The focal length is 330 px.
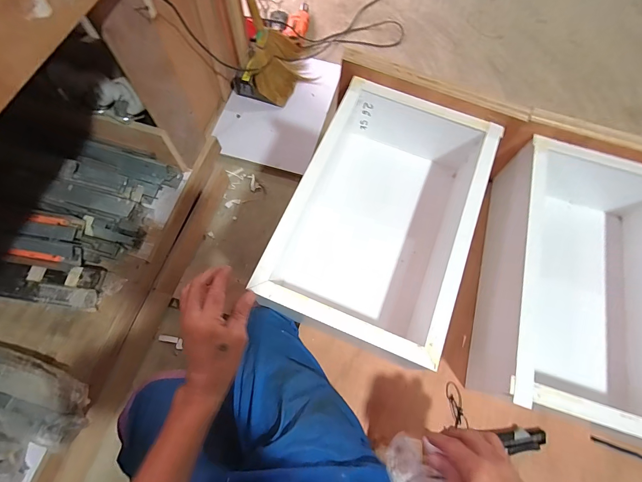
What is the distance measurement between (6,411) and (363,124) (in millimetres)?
891

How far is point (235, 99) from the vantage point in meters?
1.241

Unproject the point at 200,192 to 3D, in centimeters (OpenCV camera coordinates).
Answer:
(-35.3, -14.3, 96.6)

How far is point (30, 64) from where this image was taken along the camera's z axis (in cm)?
41.0

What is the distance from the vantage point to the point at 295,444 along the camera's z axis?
39.8cm

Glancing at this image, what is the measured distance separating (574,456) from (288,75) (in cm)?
131.6

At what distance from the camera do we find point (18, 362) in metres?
0.675

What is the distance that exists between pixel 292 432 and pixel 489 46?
165.3 cm

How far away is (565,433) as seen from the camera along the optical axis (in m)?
0.506

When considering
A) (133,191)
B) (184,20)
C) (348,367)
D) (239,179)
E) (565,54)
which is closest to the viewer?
(348,367)

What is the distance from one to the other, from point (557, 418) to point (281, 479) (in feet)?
1.415

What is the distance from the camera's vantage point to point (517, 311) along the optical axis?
0.454 metres

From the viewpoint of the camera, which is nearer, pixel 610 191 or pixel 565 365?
pixel 565 365

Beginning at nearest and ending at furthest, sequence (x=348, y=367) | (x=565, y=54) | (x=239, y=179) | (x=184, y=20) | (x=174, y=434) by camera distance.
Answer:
(x=174, y=434) < (x=348, y=367) < (x=184, y=20) < (x=239, y=179) < (x=565, y=54)

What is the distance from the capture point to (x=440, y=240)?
0.609 m

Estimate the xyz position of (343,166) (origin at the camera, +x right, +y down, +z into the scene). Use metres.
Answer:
(0.045, -0.153, 0.677)

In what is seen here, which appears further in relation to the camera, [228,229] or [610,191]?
[228,229]

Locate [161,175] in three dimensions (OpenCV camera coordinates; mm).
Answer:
(-405, -165, 837)

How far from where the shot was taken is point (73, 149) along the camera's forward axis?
0.827 m

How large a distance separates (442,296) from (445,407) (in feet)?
0.671

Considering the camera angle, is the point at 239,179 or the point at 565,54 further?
the point at 565,54

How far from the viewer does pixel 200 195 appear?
3.182 ft

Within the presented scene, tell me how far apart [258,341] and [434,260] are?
0.335 m
